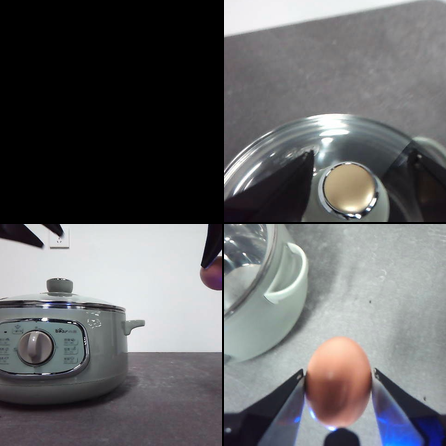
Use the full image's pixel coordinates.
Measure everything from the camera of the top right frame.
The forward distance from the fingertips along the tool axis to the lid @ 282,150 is 12.5 cm.
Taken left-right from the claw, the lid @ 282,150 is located 8.8 cm to the left.
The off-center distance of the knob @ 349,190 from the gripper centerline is 0.9 cm to the left.
